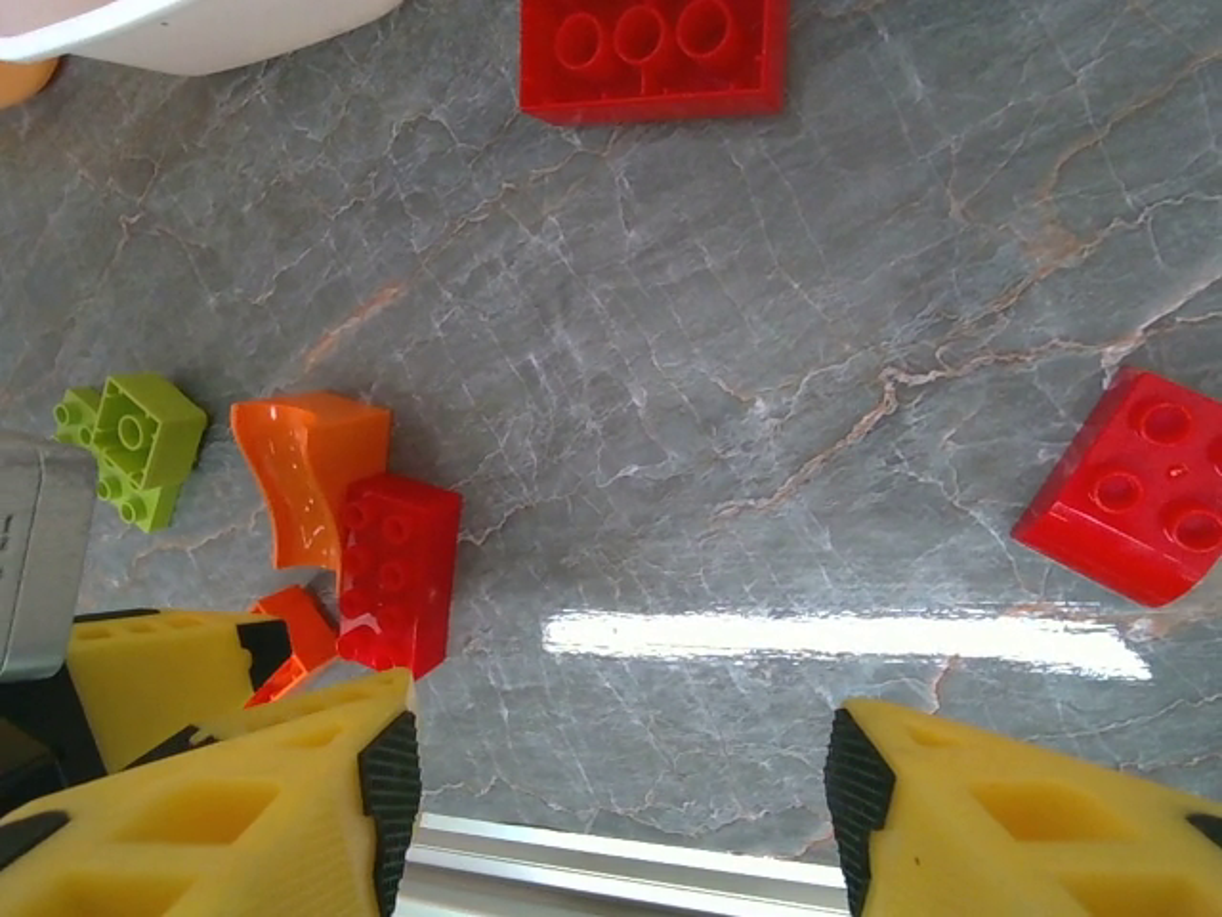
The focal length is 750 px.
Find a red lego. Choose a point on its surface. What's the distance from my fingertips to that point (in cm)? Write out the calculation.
Where the fingertips would meet: at (621, 733), depth: about 9.3 cm
Red lego: at (650, 54), depth: about 17.6 cm
Ahead = object depth - fingertip depth = 17.6 - 9.3 = 8.3 cm
Right of the fingertips: about 0.7 cm
Down from the fingertips: about -12.9 cm
Straight-line distance = sqrt(ahead^2 + right^2 + down^2) = sqrt(8.3^2 + 0.7^2 + (-12.9)^2) = 15.4 cm
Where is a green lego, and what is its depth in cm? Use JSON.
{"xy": [130, 444], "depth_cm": 27.8}
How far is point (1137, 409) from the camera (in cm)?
15.2
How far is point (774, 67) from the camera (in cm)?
17.1
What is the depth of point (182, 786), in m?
0.068
